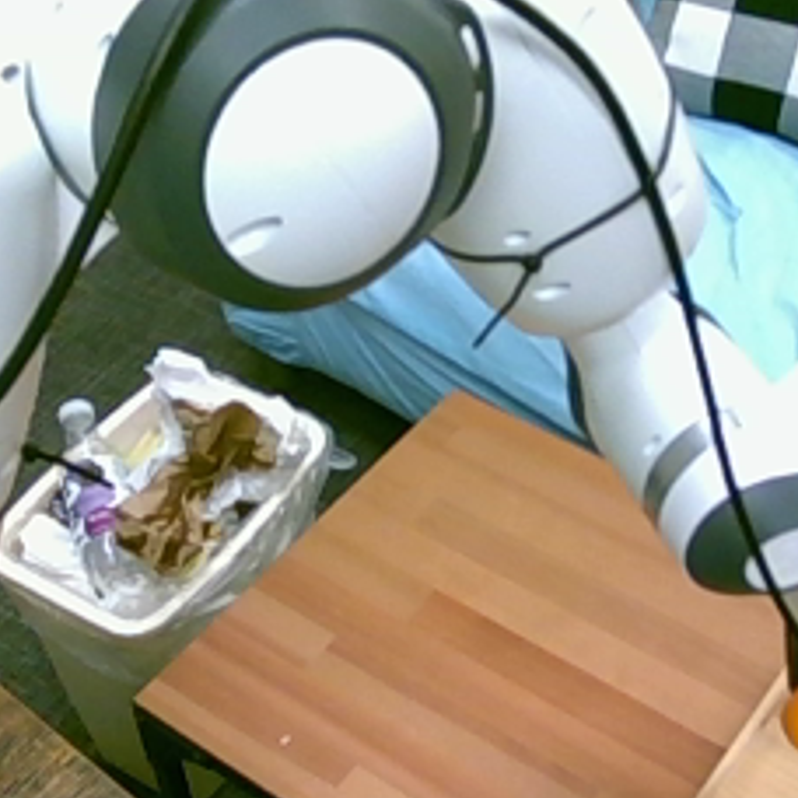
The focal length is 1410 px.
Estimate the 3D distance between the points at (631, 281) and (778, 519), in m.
0.222
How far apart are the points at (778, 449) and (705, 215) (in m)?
0.207
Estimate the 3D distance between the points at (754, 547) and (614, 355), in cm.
19.1
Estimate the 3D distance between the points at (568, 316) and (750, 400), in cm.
23.7
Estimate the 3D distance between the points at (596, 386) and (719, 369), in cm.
6.7
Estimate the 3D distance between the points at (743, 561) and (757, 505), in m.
0.032
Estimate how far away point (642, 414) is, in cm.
76.5
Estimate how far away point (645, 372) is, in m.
0.770
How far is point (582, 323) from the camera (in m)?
0.548
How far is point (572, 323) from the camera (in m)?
0.548
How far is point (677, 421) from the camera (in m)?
0.749
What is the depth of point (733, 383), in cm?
76.0
